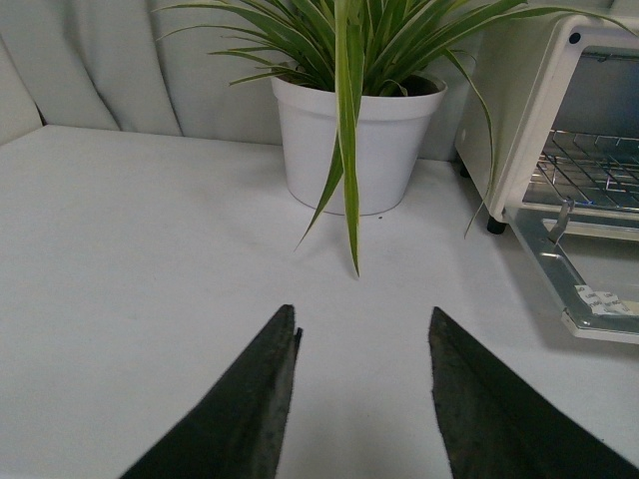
Prompt: Is the spot at <525, 359> less than 40 centimeters away from where the picture was taken?
Response: Yep

Prompt: If I'm looking through this camera, how far away is the oven at <529, 110>, in centimetres?
Response: Approximately 32.8 centimeters

Prompt: From where the camera stands, is the spot at <98, 386> or the spot at <459, 386> closer?
Response: The spot at <459, 386>

Prompt: What's the straight distance from the spot at <129, 119> over to the oven at <529, 110>, in centimetres?
Response: Approximately 54.5 centimeters

